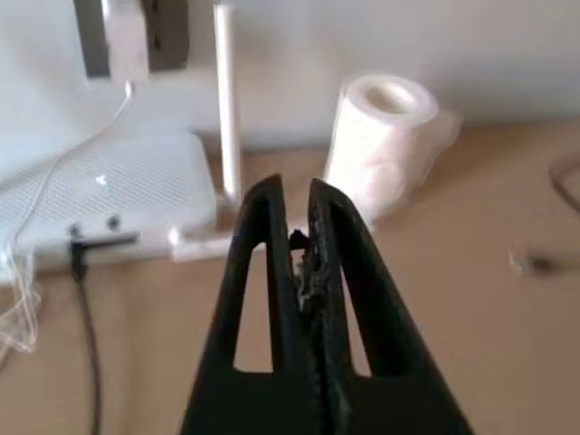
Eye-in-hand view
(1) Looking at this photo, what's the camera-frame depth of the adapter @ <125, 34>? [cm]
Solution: About 43 cm.
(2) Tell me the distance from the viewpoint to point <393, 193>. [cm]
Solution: About 53 cm.
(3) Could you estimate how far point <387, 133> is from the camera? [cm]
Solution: About 49 cm.
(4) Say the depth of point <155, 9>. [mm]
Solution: About 458 mm.
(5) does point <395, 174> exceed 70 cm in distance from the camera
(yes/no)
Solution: No.
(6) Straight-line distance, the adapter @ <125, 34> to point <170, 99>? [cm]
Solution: About 9 cm.
